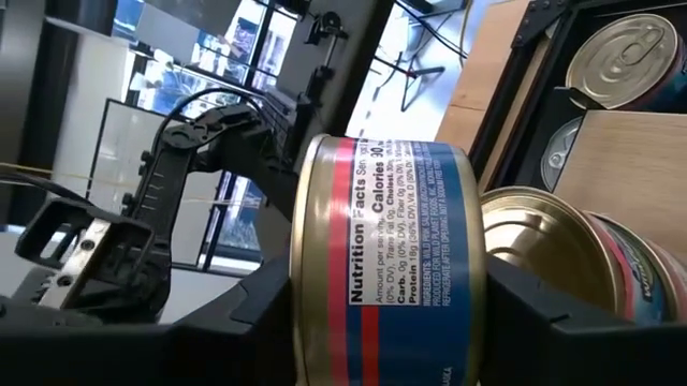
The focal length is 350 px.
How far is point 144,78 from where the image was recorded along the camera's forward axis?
253.7 cm

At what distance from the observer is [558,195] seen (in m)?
0.222

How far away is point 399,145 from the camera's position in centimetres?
9.6

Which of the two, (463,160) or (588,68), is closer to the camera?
(463,160)

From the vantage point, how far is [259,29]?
293.3cm

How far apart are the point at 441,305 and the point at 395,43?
2880 millimetres

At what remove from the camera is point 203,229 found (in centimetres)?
292.4

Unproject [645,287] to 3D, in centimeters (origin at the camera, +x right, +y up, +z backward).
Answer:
(10.7, -3.4, -12.4)

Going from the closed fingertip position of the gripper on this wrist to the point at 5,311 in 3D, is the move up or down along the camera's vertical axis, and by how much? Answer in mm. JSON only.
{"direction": "down", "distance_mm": 34}

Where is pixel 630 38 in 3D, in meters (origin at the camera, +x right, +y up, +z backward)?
(0.250, 0.138, -0.306)

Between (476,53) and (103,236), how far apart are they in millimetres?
551

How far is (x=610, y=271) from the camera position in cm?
11.4

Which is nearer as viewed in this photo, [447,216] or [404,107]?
[447,216]

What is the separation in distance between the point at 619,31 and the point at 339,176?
1.206ft

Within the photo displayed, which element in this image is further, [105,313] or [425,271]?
[105,313]

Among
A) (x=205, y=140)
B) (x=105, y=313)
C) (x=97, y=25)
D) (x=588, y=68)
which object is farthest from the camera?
(x=97, y=25)

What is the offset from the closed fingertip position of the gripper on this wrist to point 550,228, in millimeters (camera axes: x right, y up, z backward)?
(65, 5, -21)

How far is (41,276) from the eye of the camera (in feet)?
0.589

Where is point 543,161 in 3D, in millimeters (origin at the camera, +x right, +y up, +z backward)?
(208, 34, -370)

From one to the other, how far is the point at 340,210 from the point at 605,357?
0.053 metres

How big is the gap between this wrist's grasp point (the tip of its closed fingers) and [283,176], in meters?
0.341

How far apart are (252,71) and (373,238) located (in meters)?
3.215

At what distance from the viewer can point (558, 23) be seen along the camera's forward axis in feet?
1.332

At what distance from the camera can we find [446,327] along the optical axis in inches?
2.91

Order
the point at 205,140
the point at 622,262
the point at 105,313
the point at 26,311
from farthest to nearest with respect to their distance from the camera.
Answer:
the point at 205,140
the point at 105,313
the point at 26,311
the point at 622,262

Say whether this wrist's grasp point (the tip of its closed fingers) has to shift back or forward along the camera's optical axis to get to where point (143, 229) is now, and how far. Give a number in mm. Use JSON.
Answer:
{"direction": "forward", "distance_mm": 92}

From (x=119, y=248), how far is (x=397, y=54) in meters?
2.730
